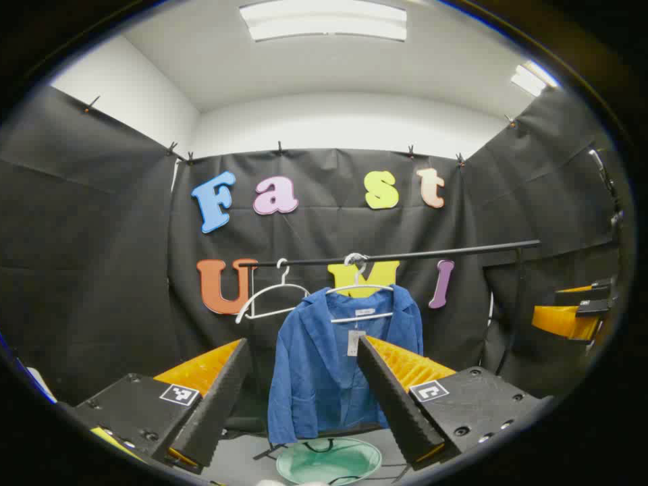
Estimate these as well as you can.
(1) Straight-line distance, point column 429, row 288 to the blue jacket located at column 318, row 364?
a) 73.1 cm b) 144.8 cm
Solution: a) 73.1 cm
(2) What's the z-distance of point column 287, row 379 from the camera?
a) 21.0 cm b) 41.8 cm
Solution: b) 41.8 cm
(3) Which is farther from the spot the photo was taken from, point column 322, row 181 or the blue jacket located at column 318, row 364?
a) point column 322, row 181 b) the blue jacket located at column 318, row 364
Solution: a) point column 322, row 181
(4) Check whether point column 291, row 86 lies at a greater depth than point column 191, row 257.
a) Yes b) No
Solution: a) Yes
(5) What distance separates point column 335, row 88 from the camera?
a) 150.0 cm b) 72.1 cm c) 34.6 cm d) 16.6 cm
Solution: a) 150.0 cm
